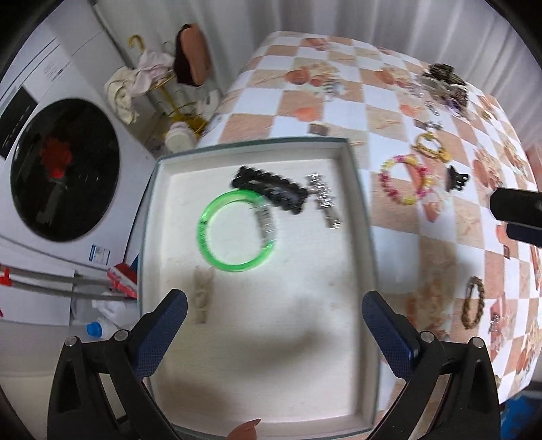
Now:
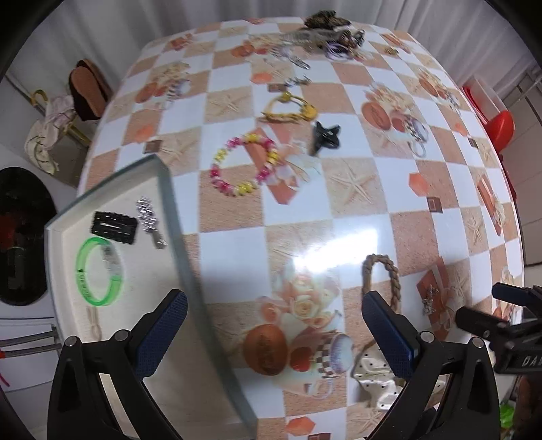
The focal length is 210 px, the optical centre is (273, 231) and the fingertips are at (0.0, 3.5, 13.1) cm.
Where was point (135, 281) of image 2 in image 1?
[293, 254]
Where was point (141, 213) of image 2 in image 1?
[315, 187]
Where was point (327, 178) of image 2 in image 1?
[455, 211]
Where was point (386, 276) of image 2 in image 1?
[477, 295]
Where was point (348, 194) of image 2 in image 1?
[465, 228]
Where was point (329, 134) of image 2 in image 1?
[463, 180]
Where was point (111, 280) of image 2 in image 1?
[266, 244]
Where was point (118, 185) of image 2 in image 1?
[285, 151]
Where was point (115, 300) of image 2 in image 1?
[253, 268]
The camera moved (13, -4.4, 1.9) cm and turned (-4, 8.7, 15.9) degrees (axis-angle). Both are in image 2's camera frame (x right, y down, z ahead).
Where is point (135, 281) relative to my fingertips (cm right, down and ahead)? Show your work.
Match in image 1: (293, 254)
Lens distortion: too large to triangulate
Depth by eye ≈ 17.2 cm
Right of the camera ≈ -13.8 cm
Down from the camera ≈ 5.1 cm
From the fingertips = (right, down, depth) − fingertips = (-13.8, 5.1, 17.2) − (0.0, 3.5, 13.1) = (-13.8, 1.6, 4.1) cm
Would closing now pinch that exact spot? no
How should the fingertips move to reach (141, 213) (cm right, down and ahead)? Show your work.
Match in image 1: (315, 187)
Lens distortion: too large to triangulate
Depth by eye ≈ 18.6 cm
Right of the camera ≈ -13.7 cm
Down from the camera ≈ -1.8 cm
From the fingertips = (right, down, depth) − fingertips = (-13.7, -1.8, 18.6) − (0.0, 3.5, 13.1) = (-13.7, -5.3, 5.5) cm
Would closing now pinch that exact spot? no
